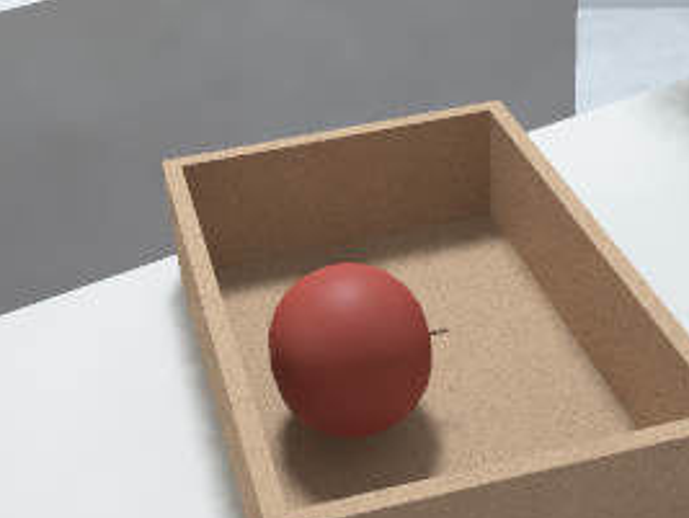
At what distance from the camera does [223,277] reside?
773 millimetres

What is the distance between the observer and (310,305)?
2.002ft

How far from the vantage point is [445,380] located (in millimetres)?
682

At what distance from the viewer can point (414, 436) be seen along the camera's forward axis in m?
0.648

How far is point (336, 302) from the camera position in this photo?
0.606 metres

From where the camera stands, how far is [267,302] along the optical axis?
0.749 metres

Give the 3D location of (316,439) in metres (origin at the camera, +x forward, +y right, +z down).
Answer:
(0.651, -0.014, 0.088)

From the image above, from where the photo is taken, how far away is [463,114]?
76.7 cm

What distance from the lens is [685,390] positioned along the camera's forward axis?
0.575 metres

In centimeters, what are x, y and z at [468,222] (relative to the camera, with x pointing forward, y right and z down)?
(80.3, 7.5, -2.2)

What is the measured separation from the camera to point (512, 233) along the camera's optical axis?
2.539 feet
